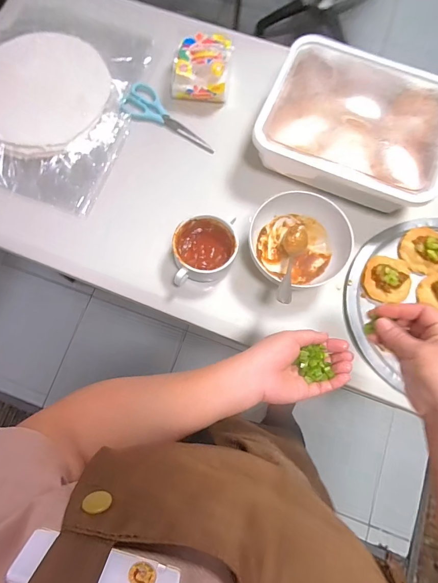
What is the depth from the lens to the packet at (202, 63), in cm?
64.3
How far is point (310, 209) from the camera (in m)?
0.52
